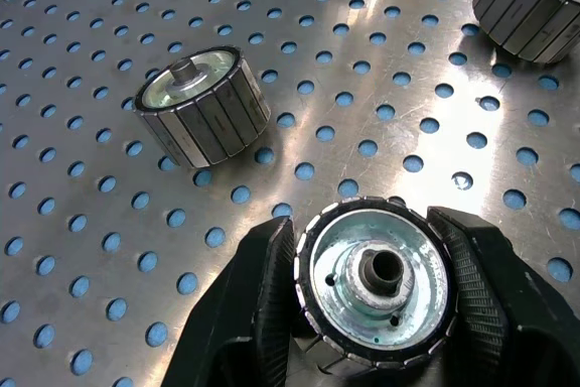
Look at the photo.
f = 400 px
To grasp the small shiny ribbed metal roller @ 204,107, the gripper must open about 3cm.
